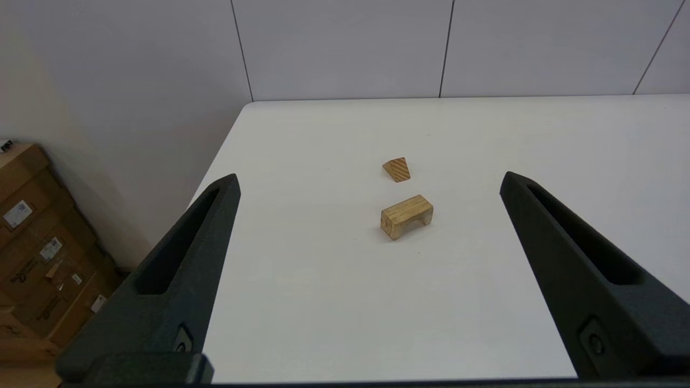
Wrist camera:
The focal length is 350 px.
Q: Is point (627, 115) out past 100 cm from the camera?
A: no
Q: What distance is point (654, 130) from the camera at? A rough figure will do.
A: The camera is 62 cm from point (654, 130).
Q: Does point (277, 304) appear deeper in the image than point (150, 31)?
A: no
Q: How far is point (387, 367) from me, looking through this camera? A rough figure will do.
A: That's 31 cm.
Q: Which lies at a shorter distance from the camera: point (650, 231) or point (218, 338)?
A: Point (218, 338), it seems.
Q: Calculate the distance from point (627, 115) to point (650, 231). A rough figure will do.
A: Around 34 cm, point to point.
